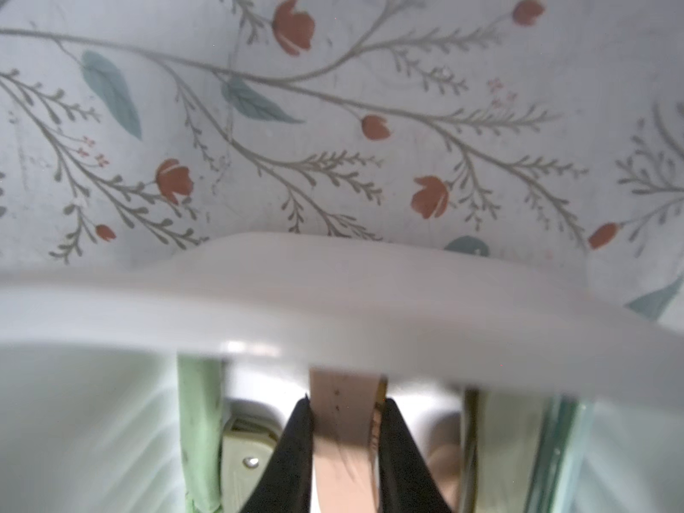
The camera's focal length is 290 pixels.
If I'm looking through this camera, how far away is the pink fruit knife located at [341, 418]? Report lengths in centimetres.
Approximately 8.5 centimetres.

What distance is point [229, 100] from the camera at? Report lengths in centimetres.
Approximately 7.9 centimetres.

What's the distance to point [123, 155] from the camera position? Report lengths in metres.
Approximately 0.086 metres.

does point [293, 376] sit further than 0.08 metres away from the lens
Yep.

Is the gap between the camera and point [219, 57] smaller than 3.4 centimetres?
Nope.

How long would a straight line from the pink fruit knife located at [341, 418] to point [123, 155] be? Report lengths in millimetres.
Approximately 96 millimetres.

